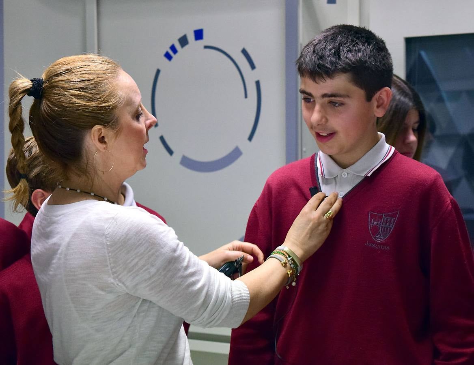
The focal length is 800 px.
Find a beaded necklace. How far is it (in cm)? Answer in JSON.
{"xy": [87, 193], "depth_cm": 154.4}
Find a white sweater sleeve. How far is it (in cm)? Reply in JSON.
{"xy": [171, 271], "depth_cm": 144.6}
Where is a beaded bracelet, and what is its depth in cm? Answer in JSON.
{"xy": [284, 264], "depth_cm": 155.4}
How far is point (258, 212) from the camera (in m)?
1.717
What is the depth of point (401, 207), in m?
1.546
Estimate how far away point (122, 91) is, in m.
1.537
